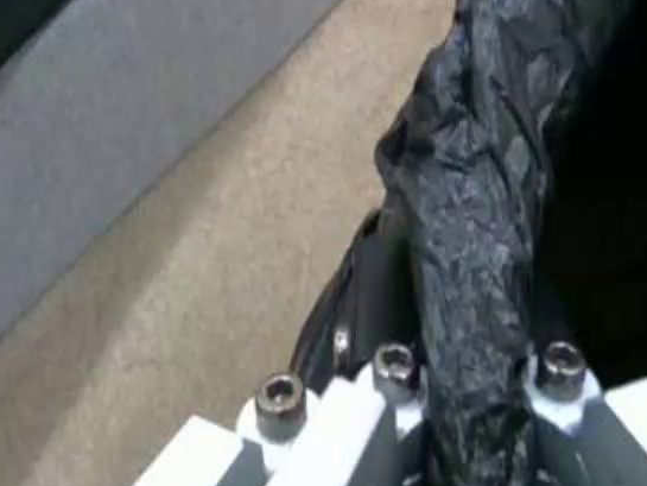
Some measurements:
Q1. What distance is there between the spot at pixel (153, 101) and the spot at pixel (38, 185)? Report lengths in metres. Answer in a sentence.
A1. The spot at pixel (38, 185) lies at a distance from the spot at pixel (153, 101) of about 0.110 m.

Q2. What is the depth value of the spot at pixel (210, 69)? Report lengths in metres. Answer in a sentence.
A2. From the lens, the spot at pixel (210, 69) is about 0.568 m away.

Q3. Is the spot at pixel (189, 278) in excess of 1.3 m from the lens? Return a boolean.
A3. False

Q4. What's the distance to the spot at pixel (153, 101) from the camera position? Report lengths in metres. Answer in a sentence.
A4. Along the camera's viewing axis, the spot at pixel (153, 101) is 0.528 m out.

Q5. Compute the depth of the spot at pixel (268, 233) in camera coordinates. Report lengths in metres. Answer in a sentence.
A5. The distance between the camera and the spot at pixel (268, 233) comes out to 0.553 m.

Q6. What's the depth of the spot at pixel (38, 185) in this frame? Report lengths in metres. Answer in a sentence.
A6. From the viewpoint of this photo, the spot at pixel (38, 185) is 0.469 m away.

Q7. Are the camera and the spot at pixel (203, 396) more than 0.22 m apart? Return a boolean.
A7. True

